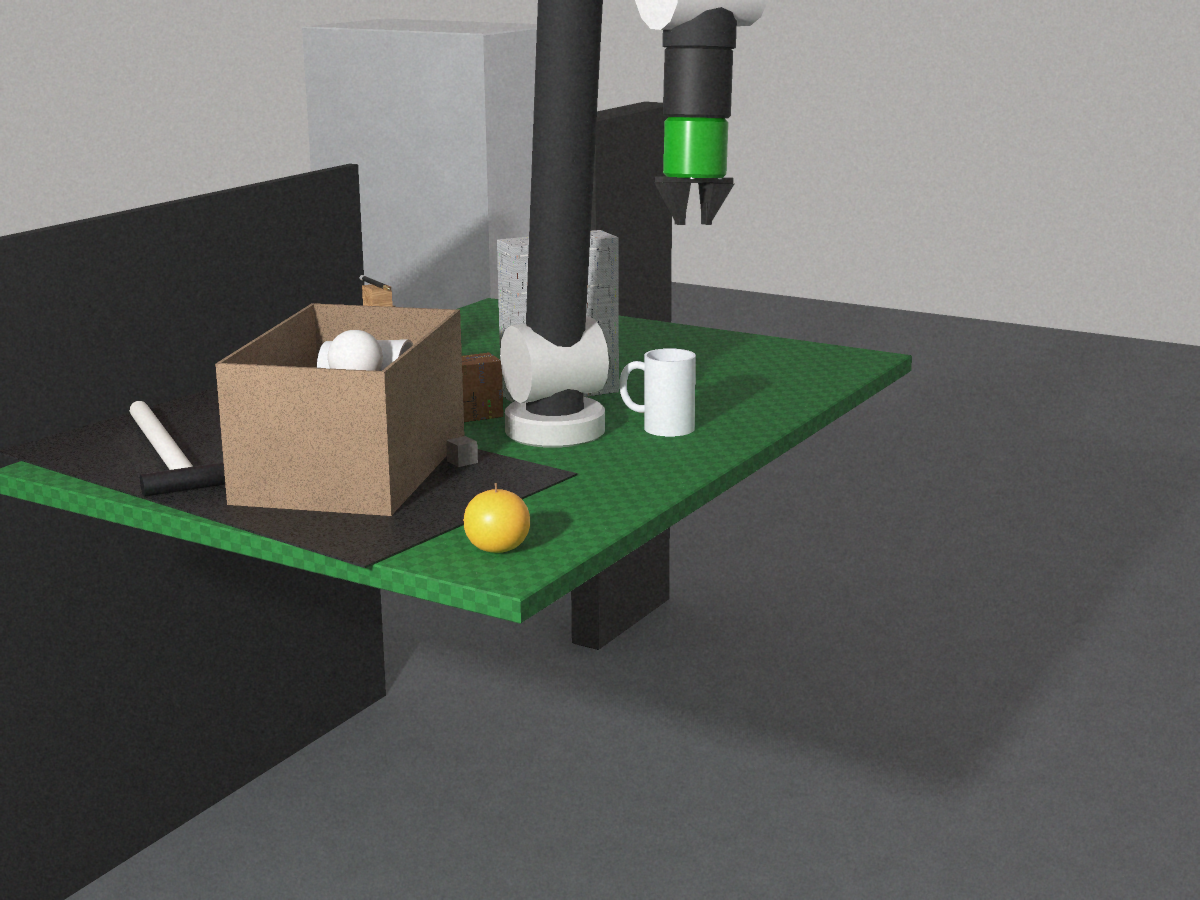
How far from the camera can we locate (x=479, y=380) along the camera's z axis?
2233 mm

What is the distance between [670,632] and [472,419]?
4.927ft

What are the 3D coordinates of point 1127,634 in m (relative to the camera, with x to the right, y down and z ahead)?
(1.148, 0.401, 3.617)

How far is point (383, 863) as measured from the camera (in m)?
2.777

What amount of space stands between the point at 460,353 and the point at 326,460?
0.309 meters

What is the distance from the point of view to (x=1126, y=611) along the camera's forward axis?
3.733m

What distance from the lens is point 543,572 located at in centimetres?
174.1

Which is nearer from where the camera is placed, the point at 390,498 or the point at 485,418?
the point at 390,498

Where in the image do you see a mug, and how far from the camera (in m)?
(665, 391), 2.159 m

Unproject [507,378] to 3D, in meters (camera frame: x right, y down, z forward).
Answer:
(-0.121, -0.093, 2.173)

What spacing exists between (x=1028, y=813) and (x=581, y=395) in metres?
1.290

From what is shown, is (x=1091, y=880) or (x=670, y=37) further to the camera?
(x=1091, y=880)

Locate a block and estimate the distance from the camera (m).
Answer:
(376, 296), 2.319 m

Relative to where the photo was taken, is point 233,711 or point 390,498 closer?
point 390,498

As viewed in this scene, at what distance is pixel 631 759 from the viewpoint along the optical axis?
122.31 inches

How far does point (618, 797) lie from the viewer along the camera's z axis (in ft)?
9.763

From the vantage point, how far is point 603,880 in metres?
2.724

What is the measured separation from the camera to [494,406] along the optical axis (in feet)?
7.392

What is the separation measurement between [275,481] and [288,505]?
32 mm
